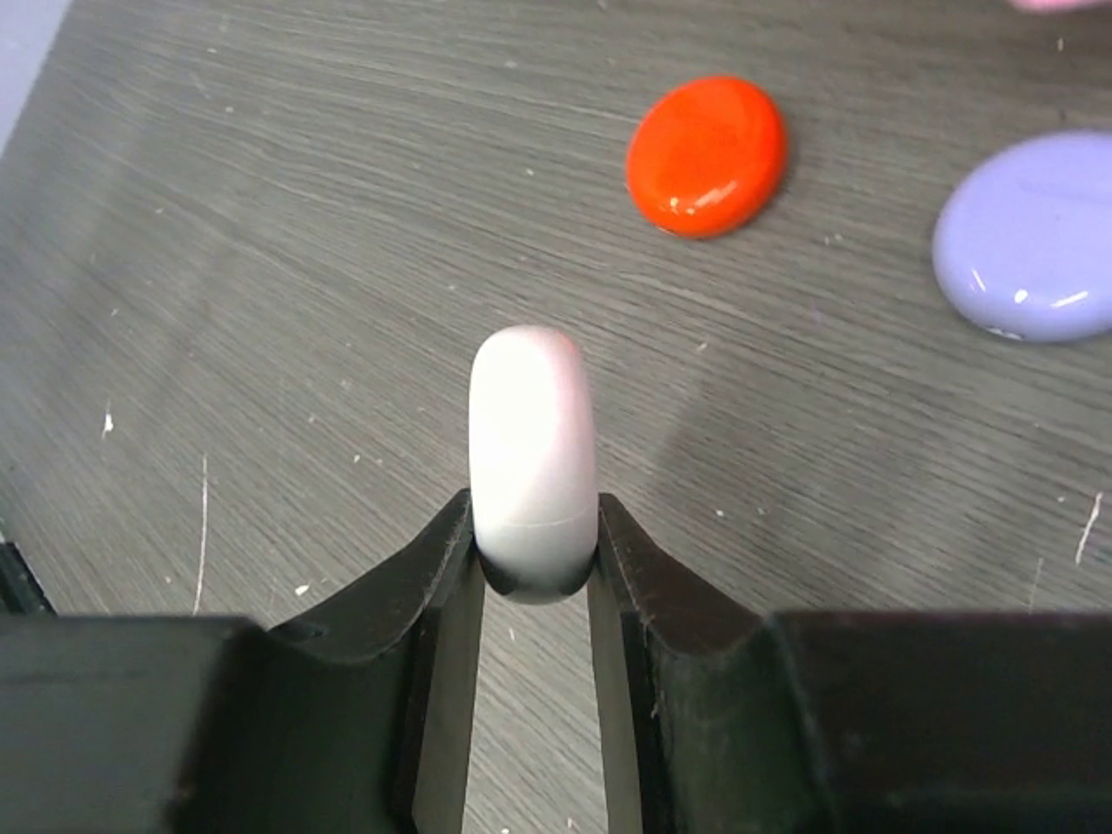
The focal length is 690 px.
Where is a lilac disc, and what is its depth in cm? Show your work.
Position in the image: (1025, 230)
Edge pixels: (1022, 143), (1022, 337)
Apparent size = 337 - 143 = 194 px
True size ≈ 4.6 cm
Depth = focal length · true size / apparent size = 690 · 4.6 / 194 = 16.4 cm
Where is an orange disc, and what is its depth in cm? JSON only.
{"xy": [708, 148], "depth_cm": 20.0}
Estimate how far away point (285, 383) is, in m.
0.306
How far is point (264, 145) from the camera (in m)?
0.354
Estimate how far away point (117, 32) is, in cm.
47.6
